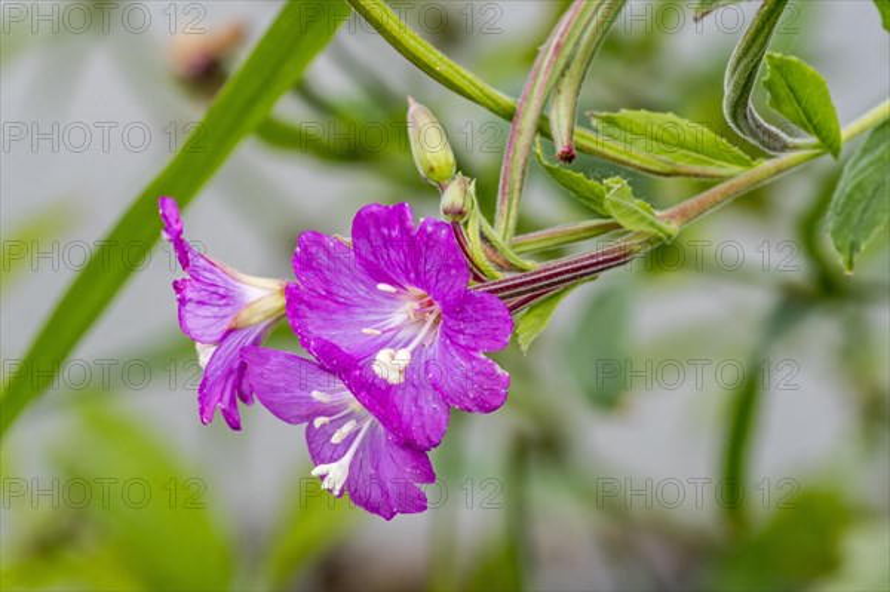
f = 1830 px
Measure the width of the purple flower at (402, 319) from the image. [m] About 0.023 meters
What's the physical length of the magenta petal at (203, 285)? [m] About 0.015 meters
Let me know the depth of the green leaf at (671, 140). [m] About 0.191 meters
